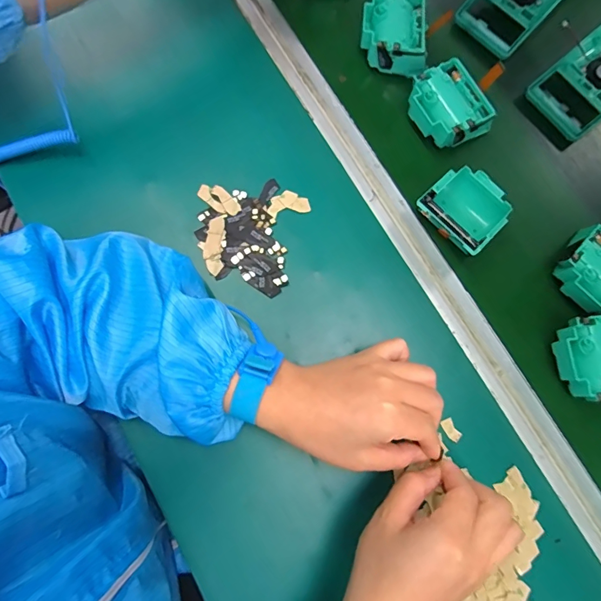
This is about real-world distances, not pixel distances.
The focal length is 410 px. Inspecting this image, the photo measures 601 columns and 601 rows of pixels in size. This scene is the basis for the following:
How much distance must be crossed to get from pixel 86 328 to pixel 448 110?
0.386m

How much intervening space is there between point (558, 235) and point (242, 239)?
0.326m

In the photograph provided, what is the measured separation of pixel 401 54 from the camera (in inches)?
16.79

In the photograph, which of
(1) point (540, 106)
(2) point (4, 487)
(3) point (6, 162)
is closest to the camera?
(2) point (4, 487)

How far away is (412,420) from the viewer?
28.8 cm

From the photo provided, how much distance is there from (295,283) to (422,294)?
12.5cm

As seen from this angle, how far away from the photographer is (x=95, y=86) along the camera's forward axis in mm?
436

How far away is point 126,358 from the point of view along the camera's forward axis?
0.291 meters

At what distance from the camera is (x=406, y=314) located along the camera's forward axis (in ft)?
1.294

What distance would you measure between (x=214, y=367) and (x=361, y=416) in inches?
4.31

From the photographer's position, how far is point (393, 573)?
0.268 metres

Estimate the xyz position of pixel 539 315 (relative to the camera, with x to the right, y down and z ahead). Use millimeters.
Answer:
(235, 15, 404)

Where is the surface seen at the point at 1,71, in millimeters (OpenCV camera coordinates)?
(-351, -270, 483)

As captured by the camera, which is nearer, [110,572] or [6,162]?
[110,572]

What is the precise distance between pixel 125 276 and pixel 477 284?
327 mm

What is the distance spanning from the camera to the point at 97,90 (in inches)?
17.19

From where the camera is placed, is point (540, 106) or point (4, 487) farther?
point (540, 106)

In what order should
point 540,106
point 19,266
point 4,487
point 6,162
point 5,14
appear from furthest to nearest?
1. point 540,106
2. point 6,162
3. point 5,14
4. point 19,266
5. point 4,487

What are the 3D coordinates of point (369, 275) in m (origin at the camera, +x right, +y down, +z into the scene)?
(0.067, -0.024, 0.401)

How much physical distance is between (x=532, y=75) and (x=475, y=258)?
0.750ft

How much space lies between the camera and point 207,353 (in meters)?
0.296

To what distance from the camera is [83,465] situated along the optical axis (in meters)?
0.286

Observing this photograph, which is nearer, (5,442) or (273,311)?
(5,442)
